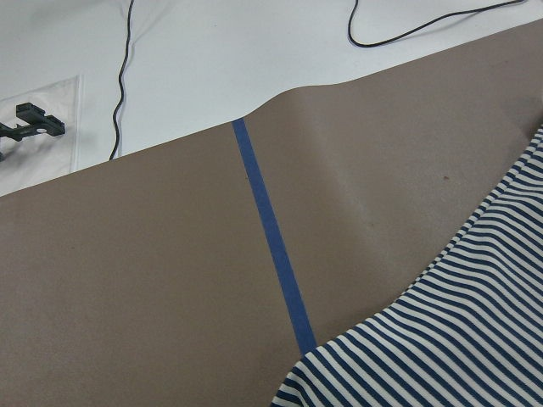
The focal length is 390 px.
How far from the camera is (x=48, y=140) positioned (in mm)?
525

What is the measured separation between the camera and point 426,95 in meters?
0.307

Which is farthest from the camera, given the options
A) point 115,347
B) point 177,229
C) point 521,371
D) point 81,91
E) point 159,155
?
point 81,91

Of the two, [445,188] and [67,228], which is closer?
[445,188]

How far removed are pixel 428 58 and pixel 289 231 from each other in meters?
0.195

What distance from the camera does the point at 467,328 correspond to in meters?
0.200

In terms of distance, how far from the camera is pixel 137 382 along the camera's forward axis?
0.230 meters

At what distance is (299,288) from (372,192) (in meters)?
0.084

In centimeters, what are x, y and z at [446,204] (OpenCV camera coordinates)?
(11.3, -0.1, 25.4)

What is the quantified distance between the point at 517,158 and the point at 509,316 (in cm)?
11.5

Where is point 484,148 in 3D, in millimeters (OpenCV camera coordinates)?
(146, -39, 272)

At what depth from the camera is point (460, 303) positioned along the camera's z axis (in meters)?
0.210

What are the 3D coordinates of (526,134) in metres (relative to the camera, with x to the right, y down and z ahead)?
(0.176, -0.049, 0.272)

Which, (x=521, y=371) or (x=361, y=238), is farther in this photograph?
(x=361, y=238)

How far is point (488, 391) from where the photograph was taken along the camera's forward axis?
7.27 inches

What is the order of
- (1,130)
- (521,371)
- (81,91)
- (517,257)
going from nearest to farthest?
(521,371), (517,257), (1,130), (81,91)

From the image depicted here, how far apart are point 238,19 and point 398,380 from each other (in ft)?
1.844

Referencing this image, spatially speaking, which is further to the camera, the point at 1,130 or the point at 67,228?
the point at 1,130

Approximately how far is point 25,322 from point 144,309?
0.281ft

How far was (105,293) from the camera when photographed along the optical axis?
0.872 feet

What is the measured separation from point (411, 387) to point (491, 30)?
48.0cm

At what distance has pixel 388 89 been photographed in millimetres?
318

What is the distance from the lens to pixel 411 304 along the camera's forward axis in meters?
0.217
